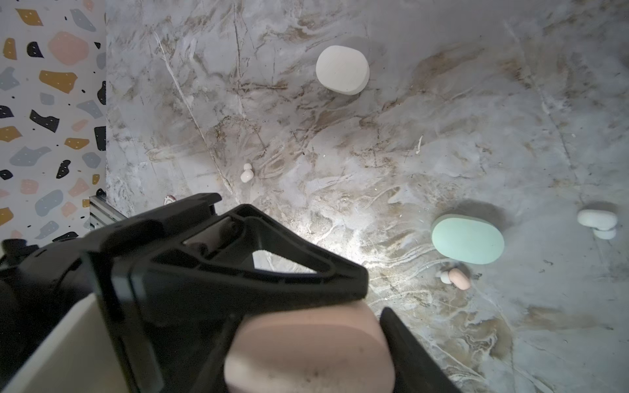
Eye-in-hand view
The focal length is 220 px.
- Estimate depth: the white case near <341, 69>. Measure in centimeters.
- approximately 23.9 centimeters
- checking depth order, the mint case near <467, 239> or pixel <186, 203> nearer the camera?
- pixel <186, 203>
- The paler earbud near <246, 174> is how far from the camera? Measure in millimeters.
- approximately 329 millimeters
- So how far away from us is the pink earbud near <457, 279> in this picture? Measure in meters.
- approximately 0.233 meters
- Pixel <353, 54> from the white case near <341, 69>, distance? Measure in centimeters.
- approximately 1.7 centimeters
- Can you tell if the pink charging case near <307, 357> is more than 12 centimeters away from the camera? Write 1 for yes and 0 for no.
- 0
